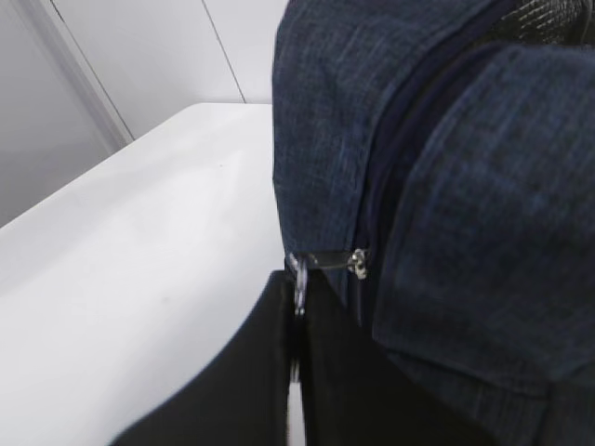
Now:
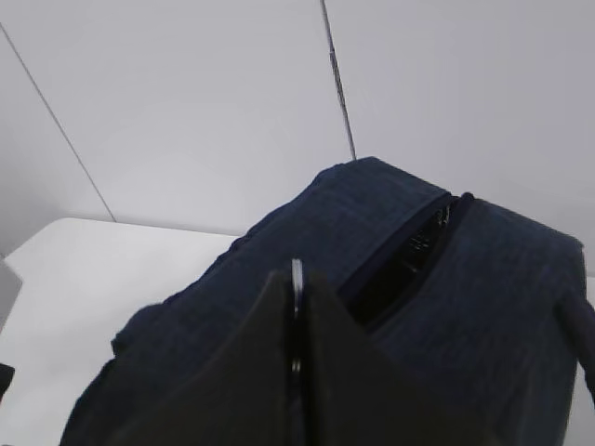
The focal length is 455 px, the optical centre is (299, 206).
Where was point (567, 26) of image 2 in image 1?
out of view
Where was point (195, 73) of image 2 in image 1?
out of view
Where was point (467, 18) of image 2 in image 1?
out of view
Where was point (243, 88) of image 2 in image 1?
out of view
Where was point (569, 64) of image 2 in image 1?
out of view
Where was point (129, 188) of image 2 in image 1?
[260, 62]
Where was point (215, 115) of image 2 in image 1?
out of view
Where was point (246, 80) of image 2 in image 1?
out of view
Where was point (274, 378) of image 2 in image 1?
on the gripper
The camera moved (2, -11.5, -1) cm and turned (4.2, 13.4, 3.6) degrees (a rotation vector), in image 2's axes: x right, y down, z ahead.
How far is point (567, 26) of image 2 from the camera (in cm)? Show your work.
Same point in image 1: out of view, so can't triangulate
Depth ~ 26.8 cm
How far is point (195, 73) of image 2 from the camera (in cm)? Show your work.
Same point in image 1: out of view, so can't triangulate
Depth ~ 41.6 cm
